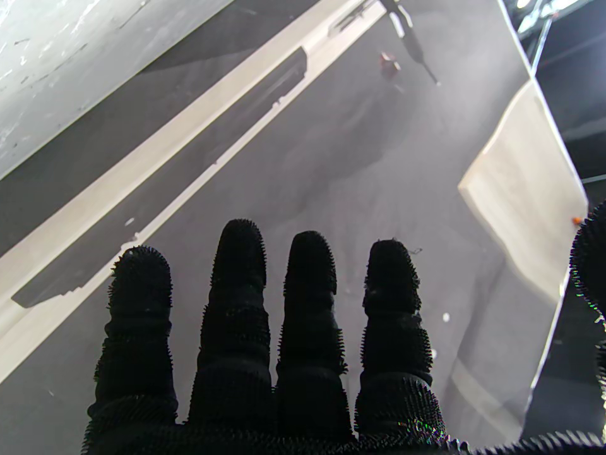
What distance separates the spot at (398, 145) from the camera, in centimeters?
The spot at (398, 145) sits about 75.7 centimeters away.

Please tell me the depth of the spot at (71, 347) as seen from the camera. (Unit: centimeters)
The spot at (71, 347) sits about 41.9 centimeters away.

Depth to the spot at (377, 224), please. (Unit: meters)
It's roughly 0.709 meters from the lens.

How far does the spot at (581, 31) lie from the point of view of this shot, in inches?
The spot at (581, 31) sits about 118.0 inches away.

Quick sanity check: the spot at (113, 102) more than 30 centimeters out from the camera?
yes

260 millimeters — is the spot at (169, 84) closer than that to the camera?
no

